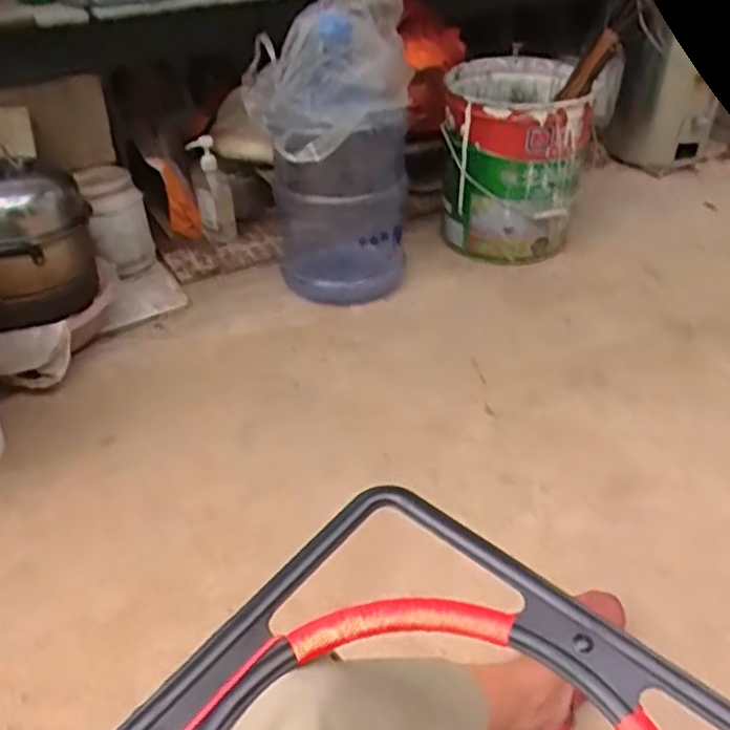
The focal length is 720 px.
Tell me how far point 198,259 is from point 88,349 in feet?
1.115

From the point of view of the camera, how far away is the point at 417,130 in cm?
159.7

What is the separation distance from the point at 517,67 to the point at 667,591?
1.062 meters

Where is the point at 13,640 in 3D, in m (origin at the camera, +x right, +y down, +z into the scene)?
(-0.404, 0.316, 0.825)

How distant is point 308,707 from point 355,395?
2.461ft

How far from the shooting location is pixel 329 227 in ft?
4.496

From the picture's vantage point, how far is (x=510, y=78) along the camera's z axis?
1487 mm

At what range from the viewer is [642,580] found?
0.871 meters

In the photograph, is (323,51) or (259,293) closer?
(323,51)

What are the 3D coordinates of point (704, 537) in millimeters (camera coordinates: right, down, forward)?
(439, 223, 931)

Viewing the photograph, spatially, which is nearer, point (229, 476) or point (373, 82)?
point (229, 476)

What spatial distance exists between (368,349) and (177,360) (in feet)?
1.037

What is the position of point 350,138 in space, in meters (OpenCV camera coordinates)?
(-0.023, -0.362, 1.151)

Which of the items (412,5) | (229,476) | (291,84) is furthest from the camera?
(412,5)

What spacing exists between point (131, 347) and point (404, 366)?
1.564 feet

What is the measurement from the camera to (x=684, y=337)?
4.178ft

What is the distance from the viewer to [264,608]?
0.423m

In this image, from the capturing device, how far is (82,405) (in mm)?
1124

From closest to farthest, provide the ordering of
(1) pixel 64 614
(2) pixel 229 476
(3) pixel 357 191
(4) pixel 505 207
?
1. (1) pixel 64 614
2. (2) pixel 229 476
3. (3) pixel 357 191
4. (4) pixel 505 207

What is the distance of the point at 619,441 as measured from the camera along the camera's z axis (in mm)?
1068

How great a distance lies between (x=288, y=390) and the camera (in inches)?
44.59

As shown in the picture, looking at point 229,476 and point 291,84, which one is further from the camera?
point 291,84

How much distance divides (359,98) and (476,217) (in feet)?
1.321
